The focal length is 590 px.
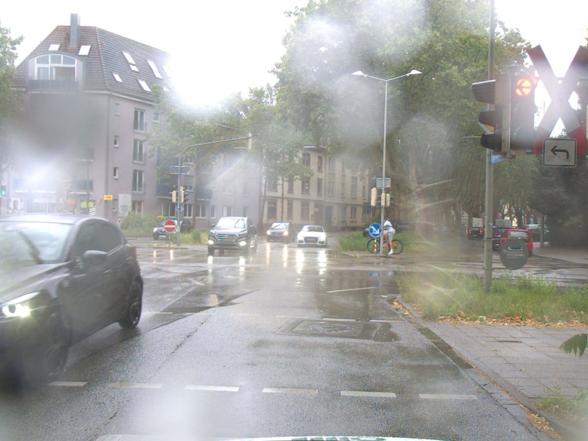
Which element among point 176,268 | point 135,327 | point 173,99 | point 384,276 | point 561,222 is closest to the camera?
point 135,327

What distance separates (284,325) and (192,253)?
22375 mm

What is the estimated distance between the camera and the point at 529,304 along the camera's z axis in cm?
985

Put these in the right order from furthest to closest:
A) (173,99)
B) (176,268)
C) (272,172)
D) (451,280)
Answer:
(272,172) > (173,99) > (176,268) > (451,280)

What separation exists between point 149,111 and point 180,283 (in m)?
31.4

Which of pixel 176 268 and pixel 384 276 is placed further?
pixel 176 268

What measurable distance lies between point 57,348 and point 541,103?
19.2ft

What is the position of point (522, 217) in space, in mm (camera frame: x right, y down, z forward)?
(2766, -42, 7128)

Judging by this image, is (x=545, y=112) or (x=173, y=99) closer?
(x=545, y=112)

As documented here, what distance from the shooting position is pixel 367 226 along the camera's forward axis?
2768 cm

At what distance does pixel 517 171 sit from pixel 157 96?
52206mm

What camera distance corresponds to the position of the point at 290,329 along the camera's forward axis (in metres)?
8.03

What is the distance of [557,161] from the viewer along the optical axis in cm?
694

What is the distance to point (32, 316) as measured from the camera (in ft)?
17.8

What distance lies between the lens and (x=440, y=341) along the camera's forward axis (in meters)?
7.51

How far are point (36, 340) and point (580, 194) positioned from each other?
4199cm

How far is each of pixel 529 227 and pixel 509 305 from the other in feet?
9.78

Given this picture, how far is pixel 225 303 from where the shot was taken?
10.0m

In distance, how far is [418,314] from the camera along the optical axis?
9.58 meters

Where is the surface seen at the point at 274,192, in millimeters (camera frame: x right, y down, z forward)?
(-2467, -3349, 75534)

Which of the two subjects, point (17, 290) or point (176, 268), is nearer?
point (17, 290)

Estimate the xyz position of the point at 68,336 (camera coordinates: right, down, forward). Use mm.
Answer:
(-2178, 1070, 5795)

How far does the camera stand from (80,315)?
587 cm
